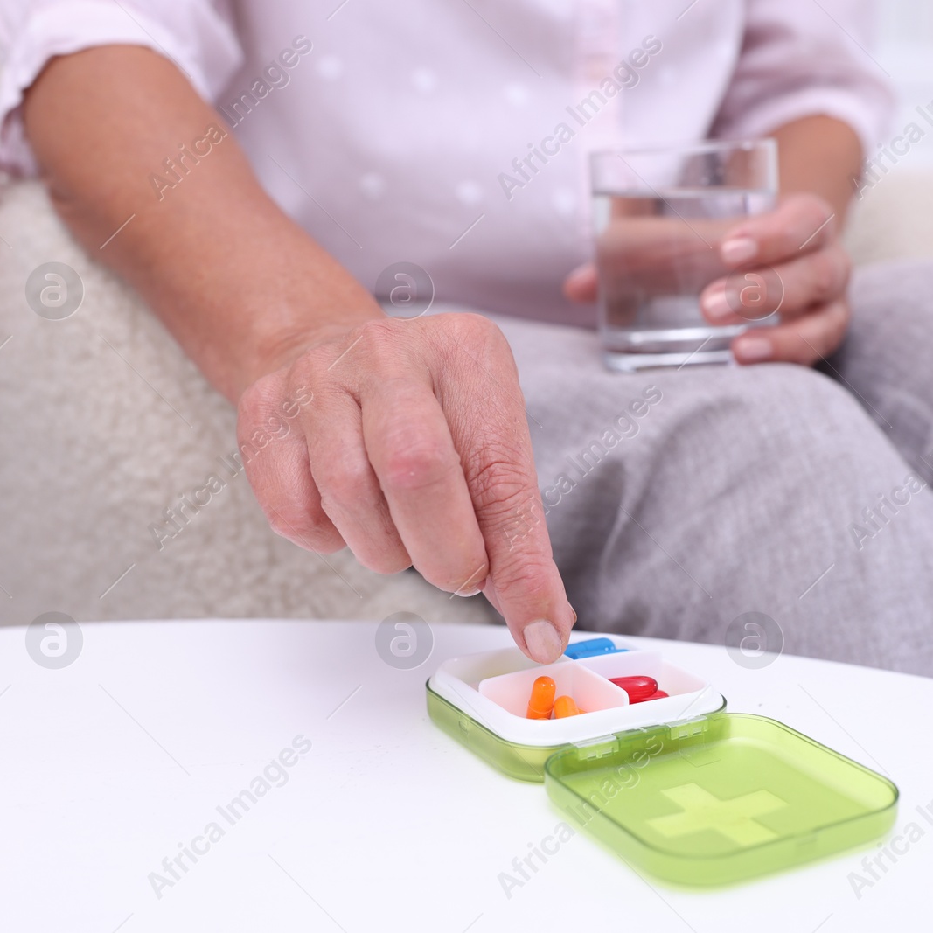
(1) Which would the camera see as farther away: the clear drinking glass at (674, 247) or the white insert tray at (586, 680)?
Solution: the clear drinking glass
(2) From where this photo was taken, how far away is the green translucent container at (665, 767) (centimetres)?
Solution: 39.5 centimetres
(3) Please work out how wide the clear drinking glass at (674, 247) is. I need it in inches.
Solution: 3.2 inches
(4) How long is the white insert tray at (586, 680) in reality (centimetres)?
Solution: 7.5 centimetres
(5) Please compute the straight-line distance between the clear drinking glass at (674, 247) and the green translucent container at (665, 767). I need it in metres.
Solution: 0.232 metres
